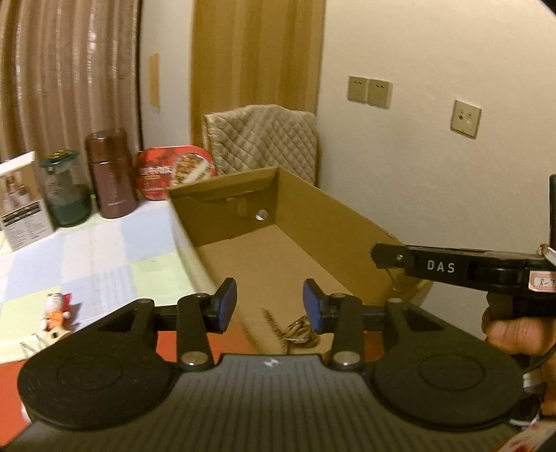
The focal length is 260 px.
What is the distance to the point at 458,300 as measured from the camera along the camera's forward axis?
65.9 cm

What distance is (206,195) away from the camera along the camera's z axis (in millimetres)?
420

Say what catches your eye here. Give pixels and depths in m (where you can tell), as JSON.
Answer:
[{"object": "white carton", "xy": [21, 205]}, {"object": "checked tablecloth", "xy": [104, 253], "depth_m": 0.421}, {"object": "brown flask", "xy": [109, 177], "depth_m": 0.484}, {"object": "open cardboard box", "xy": [333, 222], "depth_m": 0.382}, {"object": "small figurine", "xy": [56, 314], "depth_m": 0.249}, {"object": "red food tub", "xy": [173, 173], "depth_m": 0.589}]

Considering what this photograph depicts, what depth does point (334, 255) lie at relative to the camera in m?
0.401

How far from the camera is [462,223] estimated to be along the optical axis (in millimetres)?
613

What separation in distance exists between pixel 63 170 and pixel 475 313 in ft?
3.929

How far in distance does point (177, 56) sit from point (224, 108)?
0.773 feet

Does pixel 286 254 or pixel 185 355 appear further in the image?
pixel 286 254

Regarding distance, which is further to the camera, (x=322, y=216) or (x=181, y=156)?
(x=181, y=156)

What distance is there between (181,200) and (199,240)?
89 mm

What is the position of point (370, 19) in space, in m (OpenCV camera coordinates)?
(0.324, -0.658, 0.615)

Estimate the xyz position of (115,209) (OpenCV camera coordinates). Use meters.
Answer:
(-0.354, -0.027, 0.517)

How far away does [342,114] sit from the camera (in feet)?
2.802

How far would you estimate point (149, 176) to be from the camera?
0.579 meters

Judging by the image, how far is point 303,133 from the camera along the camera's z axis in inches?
33.45

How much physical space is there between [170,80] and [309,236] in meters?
0.691

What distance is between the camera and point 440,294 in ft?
2.337

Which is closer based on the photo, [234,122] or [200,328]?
[200,328]
